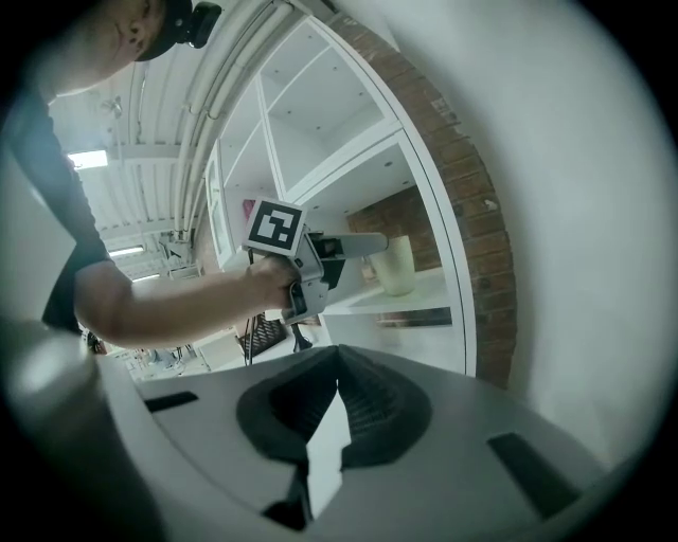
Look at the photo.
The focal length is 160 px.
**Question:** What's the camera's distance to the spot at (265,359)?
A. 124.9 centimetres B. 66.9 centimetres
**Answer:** B. 66.9 centimetres

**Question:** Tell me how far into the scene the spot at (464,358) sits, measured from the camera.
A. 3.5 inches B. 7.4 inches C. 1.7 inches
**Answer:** B. 7.4 inches

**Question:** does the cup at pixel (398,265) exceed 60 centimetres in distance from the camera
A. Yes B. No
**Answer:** B. No

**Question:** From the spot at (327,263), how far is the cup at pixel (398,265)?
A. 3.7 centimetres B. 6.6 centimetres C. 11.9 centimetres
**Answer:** C. 11.9 centimetres

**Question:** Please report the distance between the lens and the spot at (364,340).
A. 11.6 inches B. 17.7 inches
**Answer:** B. 17.7 inches

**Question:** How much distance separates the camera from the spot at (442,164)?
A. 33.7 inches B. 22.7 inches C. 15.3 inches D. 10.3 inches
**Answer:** C. 15.3 inches

